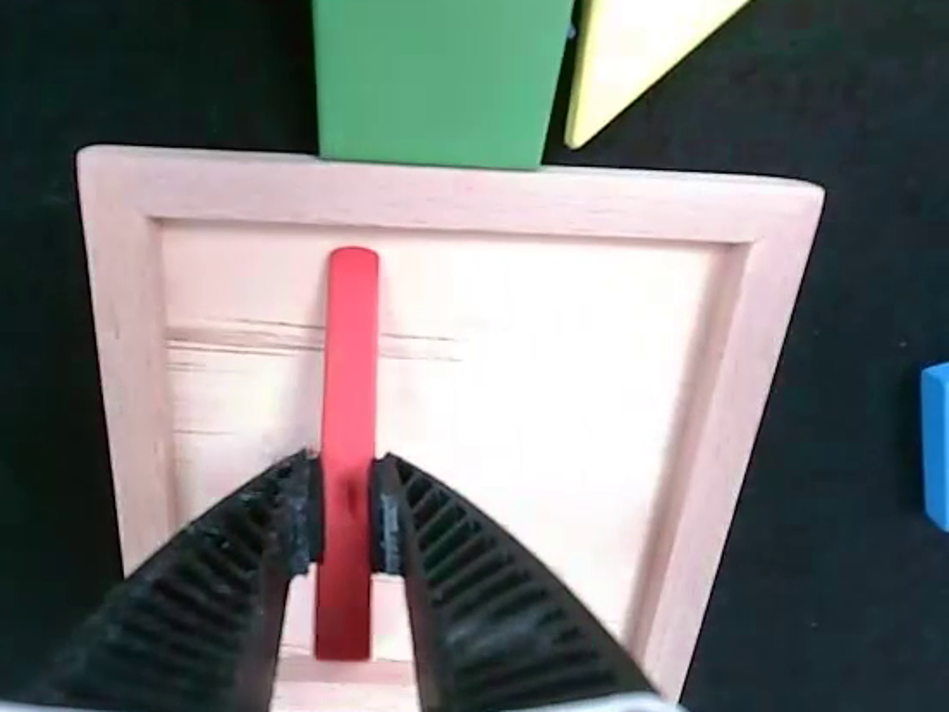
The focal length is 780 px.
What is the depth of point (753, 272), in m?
0.14
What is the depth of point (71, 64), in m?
0.13
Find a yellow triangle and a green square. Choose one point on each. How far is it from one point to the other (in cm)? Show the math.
Yellow triangle: pixel (657, 45), depth ≈ 12.7 cm
Green square: pixel (437, 62), depth ≈ 12.2 cm
Offset in the image plane ≈ 3.6 cm
Depth offset = 12.7 - 12.2 = 0.5 cm
Straight-line distance = √(offset in the image plane² + depth offset²) = √(3.6² + 0.5²) = 3.6 cm
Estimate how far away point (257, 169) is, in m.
0.13
